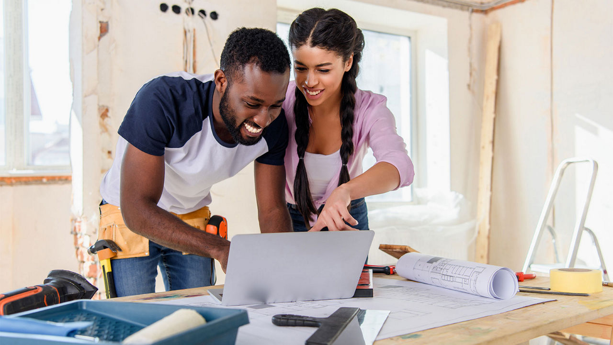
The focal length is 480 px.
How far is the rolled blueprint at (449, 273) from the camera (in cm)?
115.6
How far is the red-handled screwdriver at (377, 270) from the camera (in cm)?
143.6
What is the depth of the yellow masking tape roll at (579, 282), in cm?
113.5
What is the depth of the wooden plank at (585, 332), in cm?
108.2
